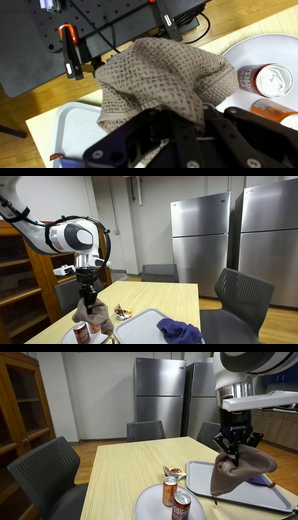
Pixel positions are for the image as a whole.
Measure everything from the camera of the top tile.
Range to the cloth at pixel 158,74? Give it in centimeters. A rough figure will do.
13 centimeters
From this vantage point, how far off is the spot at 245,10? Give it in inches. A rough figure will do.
40 inches
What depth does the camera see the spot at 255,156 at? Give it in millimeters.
72 millimeters
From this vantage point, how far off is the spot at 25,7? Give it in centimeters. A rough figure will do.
36 centimeters
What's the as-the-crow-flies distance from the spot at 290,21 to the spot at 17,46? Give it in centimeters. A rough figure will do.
59 centimeters
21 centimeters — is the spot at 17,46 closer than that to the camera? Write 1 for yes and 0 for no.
0
